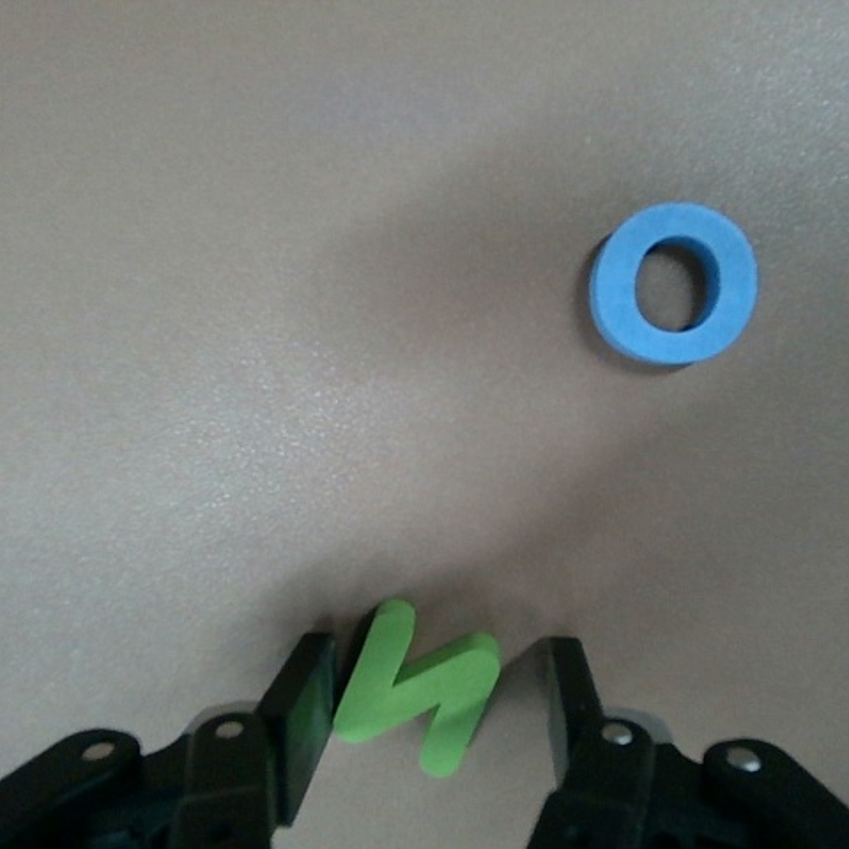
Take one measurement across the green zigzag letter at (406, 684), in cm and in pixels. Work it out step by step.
Actual size ≈ 3.0 cm
Opposite edges: (356, 664), (482, 714)
Apparent size = sqrt((482 - 356)^2 + (714 - 664)^2) = 136 px
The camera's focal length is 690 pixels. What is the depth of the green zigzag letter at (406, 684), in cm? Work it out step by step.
Depth = focal length * actual size / apparent size = 690 * 3.0 / 136 = 15.2 cm
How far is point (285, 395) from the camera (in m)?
0.147
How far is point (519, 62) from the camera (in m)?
0.139
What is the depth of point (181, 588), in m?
0.152
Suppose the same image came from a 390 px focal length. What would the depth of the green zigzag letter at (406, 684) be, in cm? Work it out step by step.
Depth = focal length * actual size / apparent size = 390 * 3.0 / 136 = 8.6 cm
